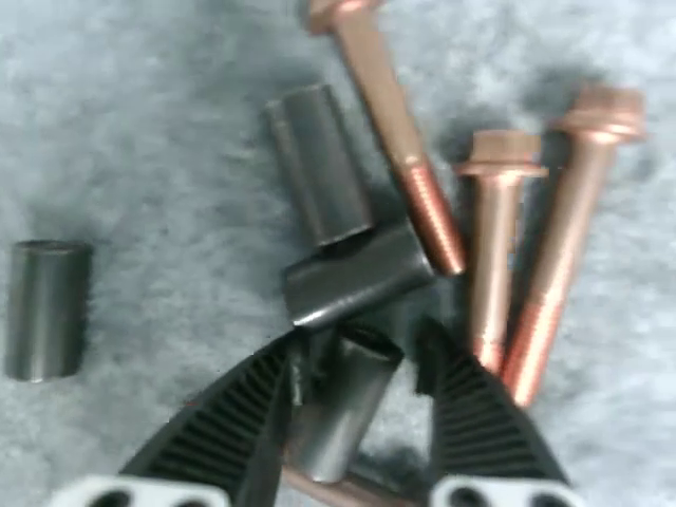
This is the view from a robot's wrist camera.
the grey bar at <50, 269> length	0.035 metres.
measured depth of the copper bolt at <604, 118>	0.094 metres.
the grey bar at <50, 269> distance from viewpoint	0.116 metres.
